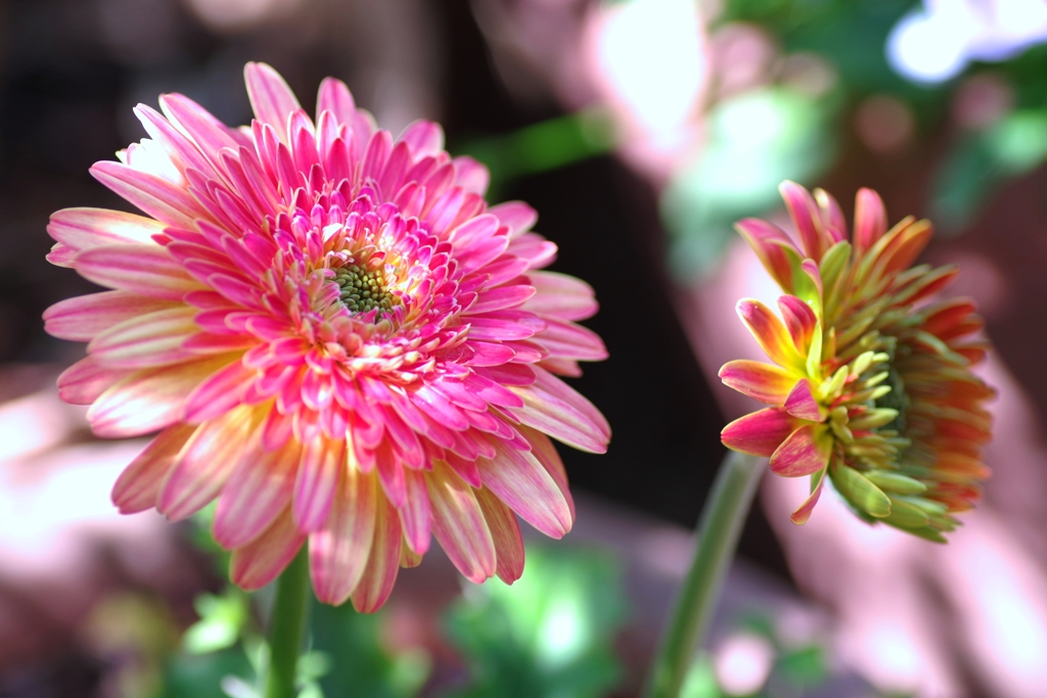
**From the camera, how far is the pink petal at pixel (x=148, y=398) (cm)? Roughly is fine. Return JSON.**
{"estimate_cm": 19}

**distance from camera to the flower petal at pixel (x=345, y=539) (cm)? Roughly is fine. Return JSON.**
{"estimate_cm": 19}

**Estimate the distance between the camera and the orange petal at pixel (x=758, y=380). Measure in cm. Roughly is fine. Return JSON.**
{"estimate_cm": 21}

**Now find how far the pink petal at pixel (x=148, y=398) is from the spot at (x=457, y=370). Measure in cm. Roughly is fine. Return JSON.**
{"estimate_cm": 5}

